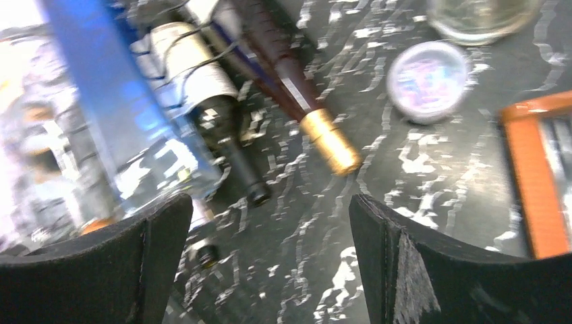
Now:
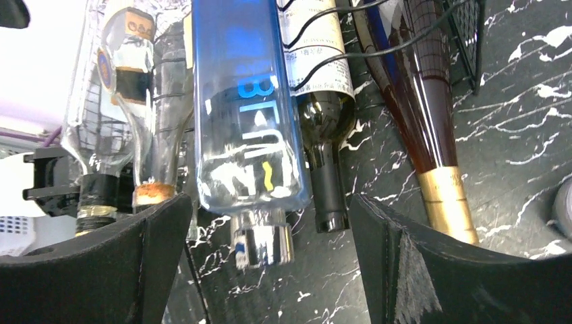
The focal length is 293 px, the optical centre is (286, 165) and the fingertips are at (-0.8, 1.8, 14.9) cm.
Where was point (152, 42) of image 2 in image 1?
[56, 119]
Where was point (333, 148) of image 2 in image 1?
[235, 138]
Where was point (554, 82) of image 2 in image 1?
[362, 24]
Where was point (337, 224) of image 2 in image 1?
[261, 193]
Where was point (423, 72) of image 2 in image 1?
[274, 56]
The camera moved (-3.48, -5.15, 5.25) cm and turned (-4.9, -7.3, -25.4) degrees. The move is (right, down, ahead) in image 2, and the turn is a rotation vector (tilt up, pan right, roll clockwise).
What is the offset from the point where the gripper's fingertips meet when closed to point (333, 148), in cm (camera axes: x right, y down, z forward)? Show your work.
Same point in image 1: (235, 138)
Lens distortion: small
With the camera's turn undone = (235, 138) rotated by (4.9, 7.3, 25.4) degrees = (293, 102)
Disparity in y = 102 - 148 = -46 px
Pixels from centre = 102 - 165 = -63 px
Depth = (focal length * move down - pixels from centre * move ahead) / disparity = (293 * (-5.15) - (-63) * 5.25) / (-46) = (-1508.95 - (-330.75)) / (-46) = -1178.2 / (-46) = 25.6 cm
Right of the camera = (x - centre x) * depth / focal length = (333 - 286) * 25.6 / 293 = 4.1 cm
Down from the camera = (y - centre y) * depth / focal length = (148 - 165) * 25.6 / 293 = -1.5 cm
From the fingertips = (right, down, depth) - fingertips = (4.1, -1.5, 25.6) - (-0.8, 1.8, 14.9) = (4.9, -3.3, 10.7) cm
Would closing now pinch that exact spot? no
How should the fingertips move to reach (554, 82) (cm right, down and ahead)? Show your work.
Same point in image 1: (362, 24)
Lens distortion: small
With the camera's turn undone = (362, 24) rotated by (4.9, 7.3, 25.4) degrees = (472, 44)
Disparity in x = 472 - 554 = -82 px
Pixels from centre = 472 - 286 = 186 px
Depth = (focal length * move right - pixels from centre * move ahead) / disparity = (293 * (-3.48) - 186 * 5.25) / (-82) = (-1019.64 - 976.5) / (-82) = -1996.14 / (-82) = 24.3 cm
Right of the camera ≈ 22.5 cm
Down from the camera ≈ -7.0 cm
From the fingertips = (right, down, depth) - fingertips = (22.5, -7.0, 24.3) - (-0.8, 1.8, 14.9) = (23.3, -8.8, 9.4) cm
Would closing now pinch that exact spot? no
